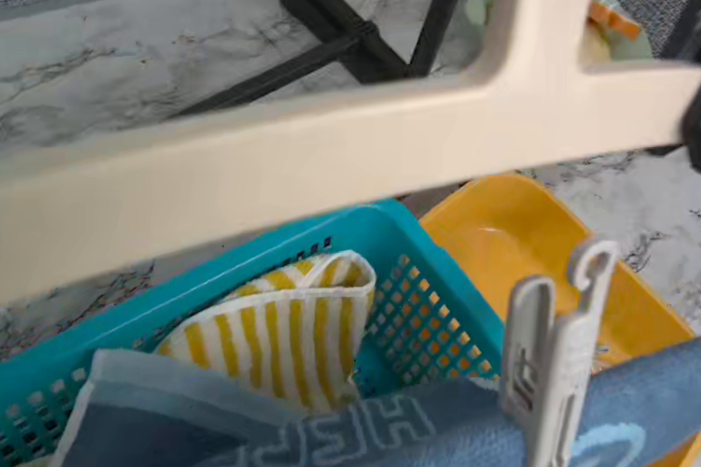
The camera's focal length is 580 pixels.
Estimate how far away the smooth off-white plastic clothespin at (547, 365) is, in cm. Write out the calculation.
True size: about 2.2 cm
Endpoints: (504, 355), (590, 376)
Apparent size = sqrt((590 - 504)^2 + (376 - 355)^2) = 89 px
Depth = focal length * true size / apparent size = 580 * 2.2 / 89 = 14.3 cm
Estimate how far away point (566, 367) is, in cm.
13.3
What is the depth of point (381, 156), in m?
0.086
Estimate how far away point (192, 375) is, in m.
0.303
